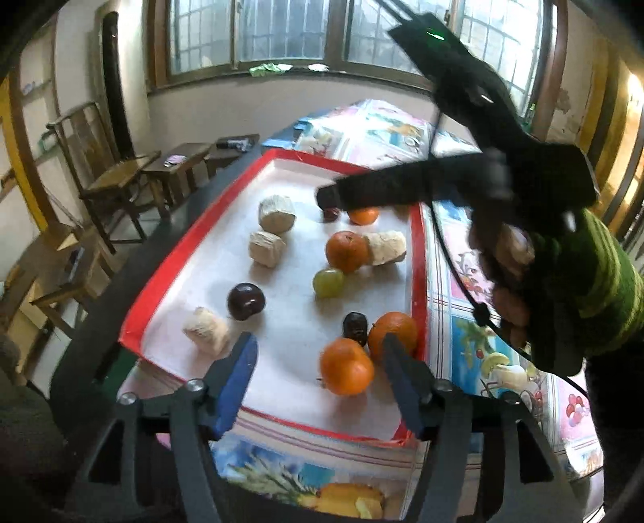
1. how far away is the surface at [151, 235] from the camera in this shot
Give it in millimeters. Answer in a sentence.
The surface at [151, 235] sits 241 millimetres from the camera.
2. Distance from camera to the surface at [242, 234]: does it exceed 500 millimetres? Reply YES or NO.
NO
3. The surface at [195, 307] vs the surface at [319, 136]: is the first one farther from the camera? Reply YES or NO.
NO
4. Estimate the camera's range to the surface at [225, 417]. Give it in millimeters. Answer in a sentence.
In this image, the depth of the surface at [225, 417] is roughly 69 millimetres.
